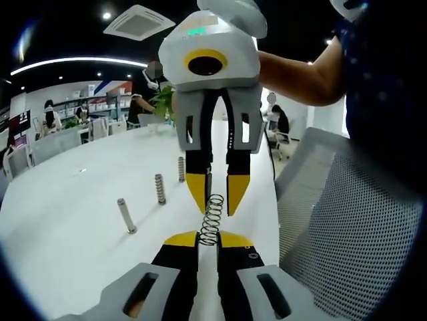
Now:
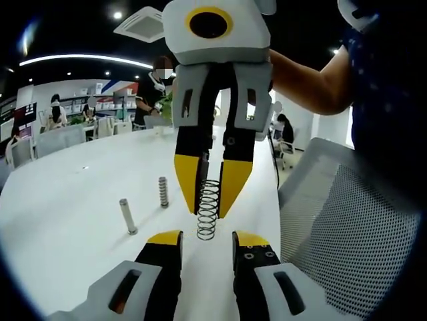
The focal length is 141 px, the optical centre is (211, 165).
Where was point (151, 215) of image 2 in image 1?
[149, 212]
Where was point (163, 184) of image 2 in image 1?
[159, 181]
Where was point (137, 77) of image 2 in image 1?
[129, 76]
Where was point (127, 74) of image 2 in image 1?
[119, 74]
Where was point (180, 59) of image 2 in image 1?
moved
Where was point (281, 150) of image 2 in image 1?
[277, 140]
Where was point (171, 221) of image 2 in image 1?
[170, 217]
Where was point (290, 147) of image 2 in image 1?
[286, 137]
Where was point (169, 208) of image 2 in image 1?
[167, 204]
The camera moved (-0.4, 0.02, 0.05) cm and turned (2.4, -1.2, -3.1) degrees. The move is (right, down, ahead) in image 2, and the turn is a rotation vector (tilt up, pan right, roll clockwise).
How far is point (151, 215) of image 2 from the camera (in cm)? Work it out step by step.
Match in image 1: (149, 212)
Lens distortion: too large to triangulate
Depth by eye ≈ 21.6 cm
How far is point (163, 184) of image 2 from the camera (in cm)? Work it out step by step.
Match in image 1: (159, 181)
Lens distortion: small
With the camera's turn undone = (159, 181) rotated by (-2.4, 1.2, 3.1) degrees = (161, 184)
Shift in x = 161 − 163 = -2 px, too small to triangulate
Depth by eye ≈ 22.6 cm
